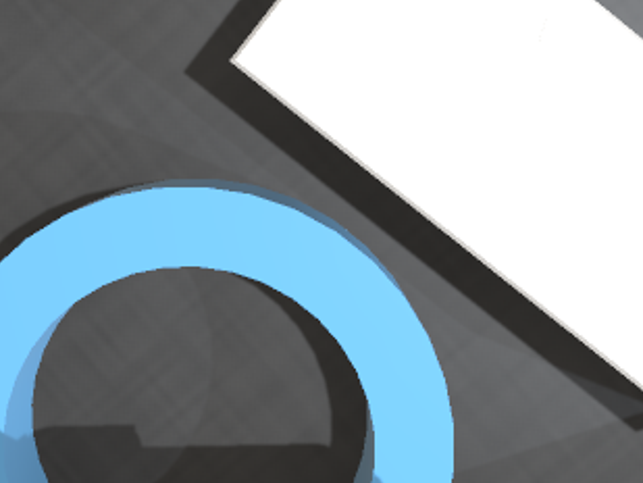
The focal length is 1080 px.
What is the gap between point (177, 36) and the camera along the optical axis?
233 mm

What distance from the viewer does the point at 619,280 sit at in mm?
207

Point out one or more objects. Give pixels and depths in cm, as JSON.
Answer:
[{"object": "box", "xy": [571, 157], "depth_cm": 20.4}]

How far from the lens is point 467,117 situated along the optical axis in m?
0.20

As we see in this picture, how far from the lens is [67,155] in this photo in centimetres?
23.6

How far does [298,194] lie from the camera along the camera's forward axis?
23.8 cm

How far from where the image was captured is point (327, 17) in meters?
0.20

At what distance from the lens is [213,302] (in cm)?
24.1

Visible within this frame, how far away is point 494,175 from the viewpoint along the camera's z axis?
20.4 centimetres
